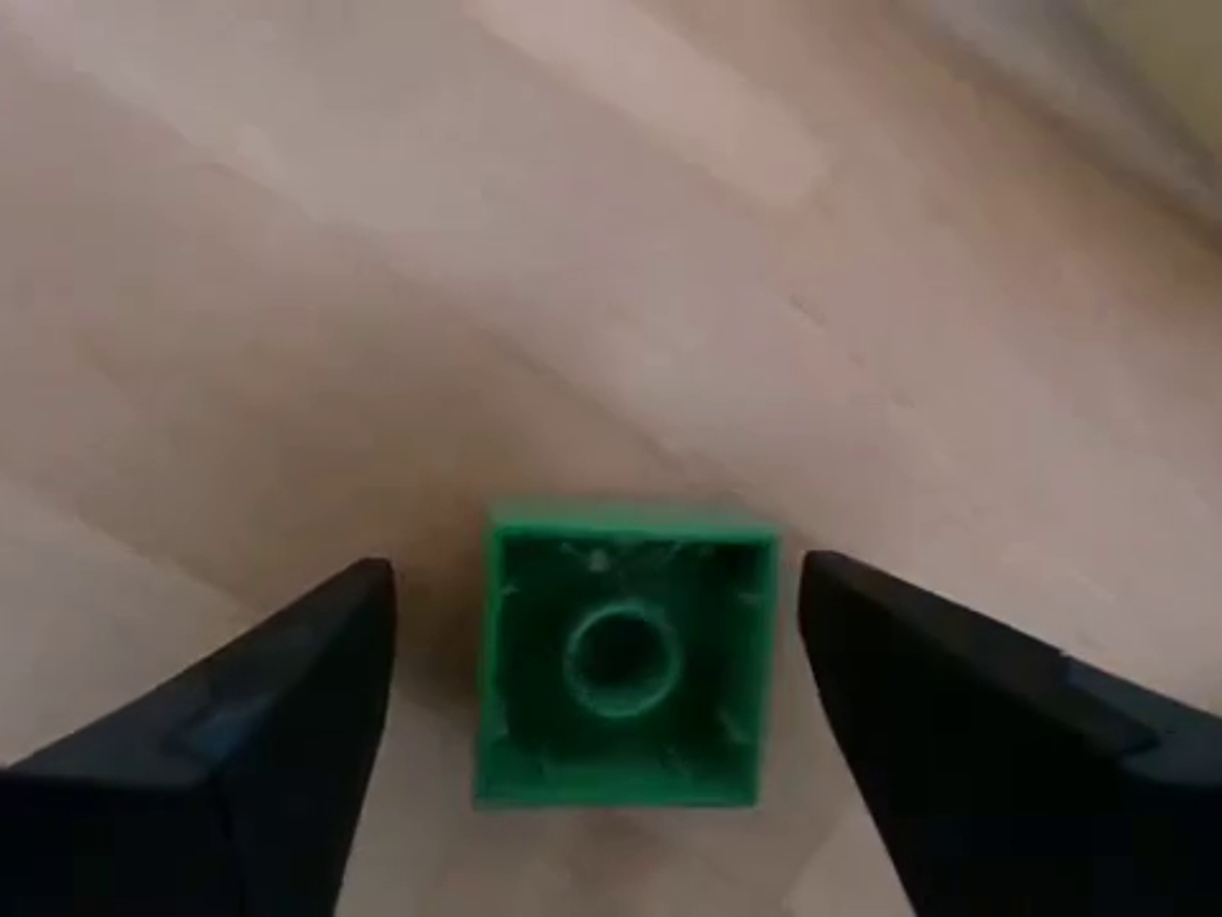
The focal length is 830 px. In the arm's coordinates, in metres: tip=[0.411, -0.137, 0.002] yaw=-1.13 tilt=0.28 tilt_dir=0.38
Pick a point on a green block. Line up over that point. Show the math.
Green block: at (625, 661)
Where the gripper would land: (599, 599)
Offset right in the picture: about 0.002 m
Offset up in the picture: about -0.004 m
Picture right, in the arm's axes = (cos(yaw), sin(yaw)) = (cos(-1.13), sin(-1.13)) = (0.427, -0.904)
Picture up, in the arm's axes = (-sin(yaw), cos(yaw)) = (0.904, 0.427)
Move = offset right * picture right + offset up * picture up = 0.002 * (0.427, -0.904) + (-0.004) * (0.904, 0.427) = (-0.003, -0.004) m
Goal = tip + move = (0.411, -0.137) + (-0.003, -0.004) = (0.408, -0.141) m
Length of the move = sqrt((-0.003)^2 + (-0.004)^2) = 0.005 m
Lined up before the move (within 0.02 m)? 0.005 < 0.02, so yes
